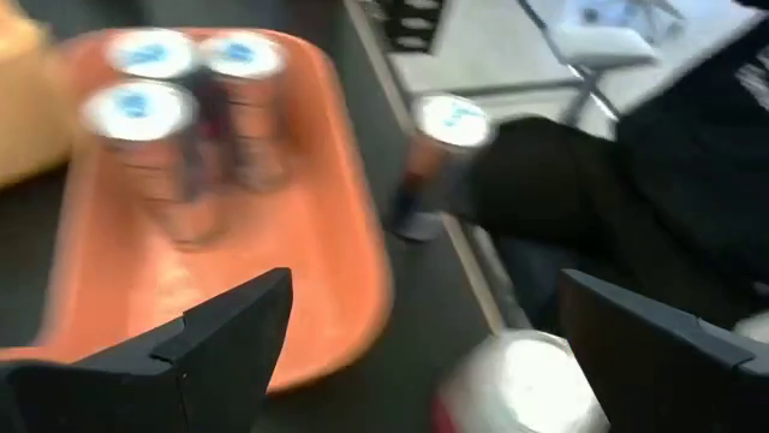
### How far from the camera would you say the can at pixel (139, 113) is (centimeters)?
22.9 cm.

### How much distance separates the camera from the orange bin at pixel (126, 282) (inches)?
11.6 in.

